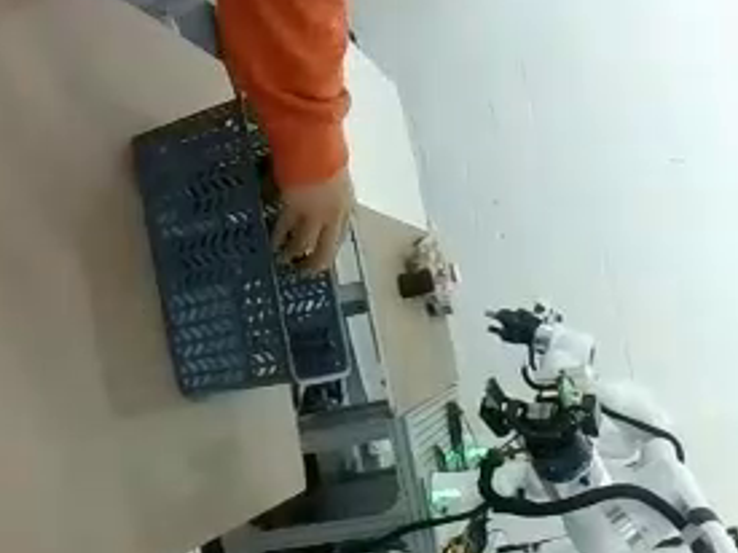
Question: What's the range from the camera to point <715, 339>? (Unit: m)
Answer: 4.350 metres

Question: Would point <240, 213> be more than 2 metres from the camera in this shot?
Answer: no

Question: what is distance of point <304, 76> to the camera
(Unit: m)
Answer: 0.795 metres

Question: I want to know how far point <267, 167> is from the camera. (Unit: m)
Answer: 0.960 metres

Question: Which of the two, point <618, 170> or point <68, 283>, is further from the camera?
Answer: point <618, 170>

